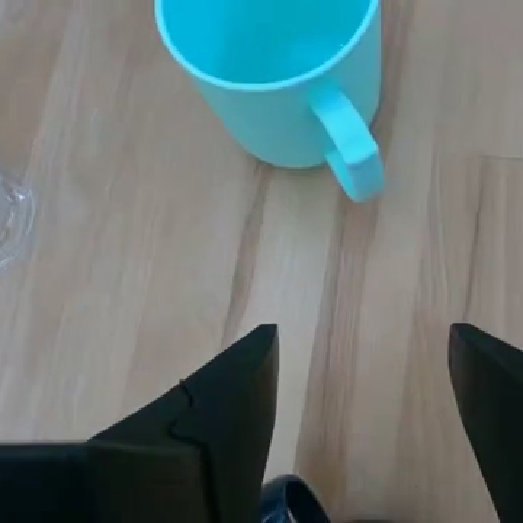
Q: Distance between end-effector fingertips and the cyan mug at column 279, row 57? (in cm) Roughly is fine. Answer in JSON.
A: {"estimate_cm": 19}
